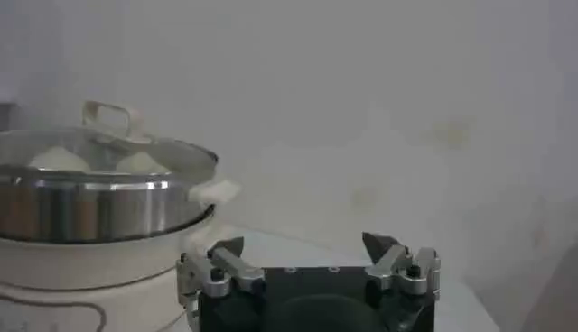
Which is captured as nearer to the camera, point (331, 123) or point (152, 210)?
point (152, 210)

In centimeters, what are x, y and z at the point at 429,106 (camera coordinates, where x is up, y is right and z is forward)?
(13.3, 28.7, 60.8)

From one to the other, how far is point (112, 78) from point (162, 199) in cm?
58.3

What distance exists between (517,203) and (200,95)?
2.448 feet

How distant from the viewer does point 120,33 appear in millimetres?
714

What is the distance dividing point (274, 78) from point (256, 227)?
363 millimetres

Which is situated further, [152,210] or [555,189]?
[555,189]

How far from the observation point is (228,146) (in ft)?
2.355

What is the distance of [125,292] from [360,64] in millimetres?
568

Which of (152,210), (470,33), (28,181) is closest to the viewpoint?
(28,181)

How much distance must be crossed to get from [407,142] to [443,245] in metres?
0.252

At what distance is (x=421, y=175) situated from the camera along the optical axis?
64.0cm

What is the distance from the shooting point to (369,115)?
63.6cm

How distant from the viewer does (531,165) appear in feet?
1.948

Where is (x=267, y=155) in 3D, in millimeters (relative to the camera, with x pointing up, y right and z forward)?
(35, -56, 702)

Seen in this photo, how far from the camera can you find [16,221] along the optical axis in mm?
272

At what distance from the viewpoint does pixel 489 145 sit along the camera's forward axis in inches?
23.67

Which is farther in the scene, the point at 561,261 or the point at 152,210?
the point at 561,261

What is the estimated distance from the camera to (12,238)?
27.6cm

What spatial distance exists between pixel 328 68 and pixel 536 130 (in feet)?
1.425

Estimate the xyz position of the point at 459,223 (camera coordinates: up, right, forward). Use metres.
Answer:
(-0.117, 0.371, 0.645)

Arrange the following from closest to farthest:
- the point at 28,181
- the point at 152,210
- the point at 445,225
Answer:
1. the point at 28,181
2. the point at 152,210
3. the point at 445,225

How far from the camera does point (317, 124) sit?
66.2cm
